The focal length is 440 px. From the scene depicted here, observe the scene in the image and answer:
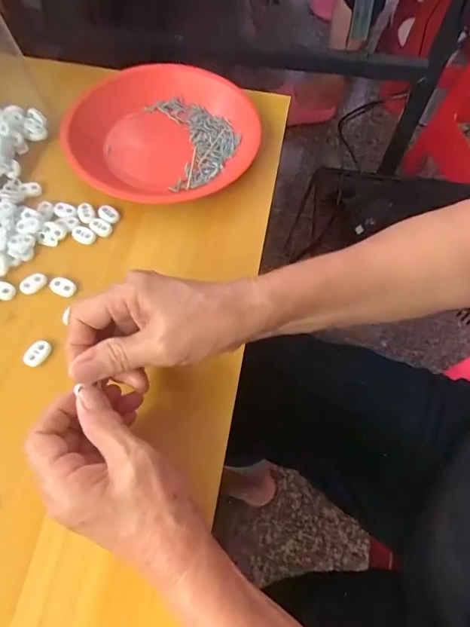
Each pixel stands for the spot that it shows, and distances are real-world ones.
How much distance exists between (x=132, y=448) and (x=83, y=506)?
0.039 meters

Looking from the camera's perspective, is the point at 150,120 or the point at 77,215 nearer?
the point at 77,215

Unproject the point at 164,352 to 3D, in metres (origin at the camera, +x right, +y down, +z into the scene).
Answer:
(-0.044, 0.024, 0.273)

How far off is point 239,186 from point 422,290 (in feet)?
0.648

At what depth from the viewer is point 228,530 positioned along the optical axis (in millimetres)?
773

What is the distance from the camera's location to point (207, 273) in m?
0.419

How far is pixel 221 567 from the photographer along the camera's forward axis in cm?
25.2

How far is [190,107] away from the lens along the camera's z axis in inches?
19.28

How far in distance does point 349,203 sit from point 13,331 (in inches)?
20.08

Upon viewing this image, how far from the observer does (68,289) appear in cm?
37.8

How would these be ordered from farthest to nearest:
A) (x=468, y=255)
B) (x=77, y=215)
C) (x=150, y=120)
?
(x=150, y=120) → (x=77, y=215) → (x=468, y=255)

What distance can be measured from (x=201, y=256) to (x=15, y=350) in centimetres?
17.9

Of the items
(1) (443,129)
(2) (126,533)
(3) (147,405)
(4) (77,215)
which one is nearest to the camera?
(2) (126,533)

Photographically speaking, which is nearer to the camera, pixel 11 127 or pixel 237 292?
pixel 237 292

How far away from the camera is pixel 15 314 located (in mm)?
368

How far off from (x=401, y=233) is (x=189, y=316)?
0.579 ft

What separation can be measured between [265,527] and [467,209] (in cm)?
65.3

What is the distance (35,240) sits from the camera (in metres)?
0.395

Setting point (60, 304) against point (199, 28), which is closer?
point (60, 304)

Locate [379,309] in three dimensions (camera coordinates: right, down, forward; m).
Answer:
(0.110, -0.003, 0.334)

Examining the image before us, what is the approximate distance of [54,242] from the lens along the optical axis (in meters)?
0.403

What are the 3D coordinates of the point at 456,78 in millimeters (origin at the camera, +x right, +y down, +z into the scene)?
(503, -532, 993)

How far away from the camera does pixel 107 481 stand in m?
0.252
